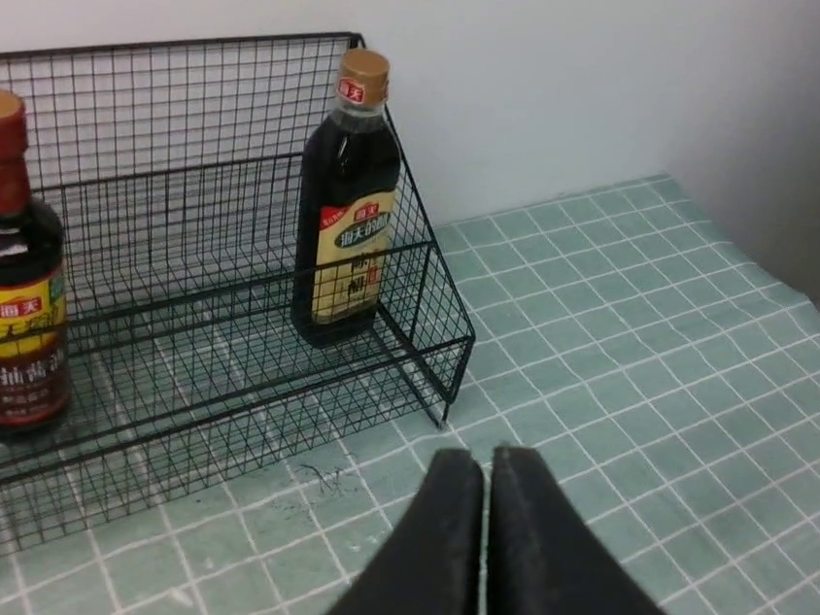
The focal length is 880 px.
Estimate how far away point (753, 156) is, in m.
1.177
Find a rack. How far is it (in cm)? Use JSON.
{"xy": [174, 123], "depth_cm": 67.3}
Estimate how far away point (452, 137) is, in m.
0.849
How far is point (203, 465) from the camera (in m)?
0.643
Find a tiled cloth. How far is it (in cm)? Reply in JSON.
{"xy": [662, 369], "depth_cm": 83.9}
